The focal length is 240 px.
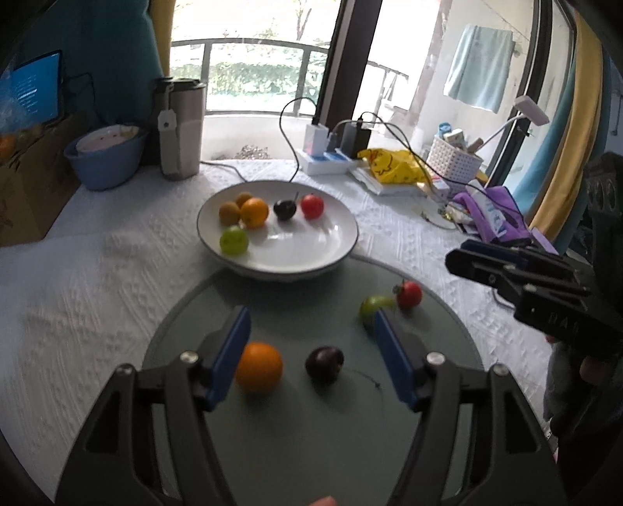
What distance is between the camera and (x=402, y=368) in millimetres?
74

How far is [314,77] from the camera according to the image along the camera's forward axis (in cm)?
153.0

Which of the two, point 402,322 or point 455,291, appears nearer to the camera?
point 402,322

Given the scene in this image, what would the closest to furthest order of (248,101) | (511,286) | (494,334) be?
(511,286)
(494,334)
(248,101)

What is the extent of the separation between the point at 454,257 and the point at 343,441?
151 millimetres

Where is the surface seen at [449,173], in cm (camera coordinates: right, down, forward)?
(29.4, -16.4, 41.9)

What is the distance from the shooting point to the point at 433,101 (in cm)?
161.1

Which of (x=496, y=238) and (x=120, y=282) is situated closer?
(x=120, y=282)

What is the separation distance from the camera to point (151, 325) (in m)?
0.165

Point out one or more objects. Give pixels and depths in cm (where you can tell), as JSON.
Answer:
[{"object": "white ceramic plate", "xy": [311, 249], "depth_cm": 26.1}, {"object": "green fruit", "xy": [369, 305], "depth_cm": 19.3}, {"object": "glass mat", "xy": [311, 447]}]

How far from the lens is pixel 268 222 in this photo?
282mm

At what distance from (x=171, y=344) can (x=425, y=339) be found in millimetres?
228

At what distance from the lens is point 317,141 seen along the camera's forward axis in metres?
0.399

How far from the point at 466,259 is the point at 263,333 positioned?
0.163 meters

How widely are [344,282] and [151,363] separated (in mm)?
196

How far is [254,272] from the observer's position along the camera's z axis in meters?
0.191

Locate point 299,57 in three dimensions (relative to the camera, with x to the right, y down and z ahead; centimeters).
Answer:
(-7.6, -148.1, 137.8)

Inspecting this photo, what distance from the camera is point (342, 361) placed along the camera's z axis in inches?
6.31
